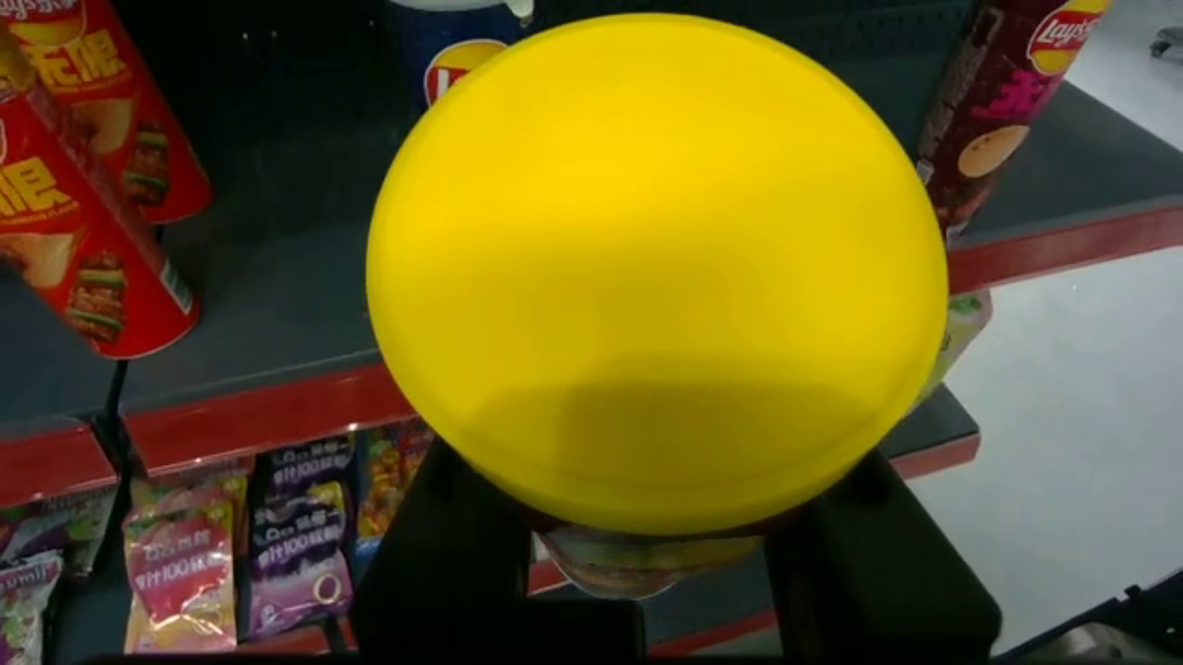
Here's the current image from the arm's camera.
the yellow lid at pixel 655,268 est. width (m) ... 0.058
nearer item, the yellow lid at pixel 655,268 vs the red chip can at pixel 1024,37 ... yellow lid
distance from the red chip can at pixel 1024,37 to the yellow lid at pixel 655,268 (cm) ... 41.8
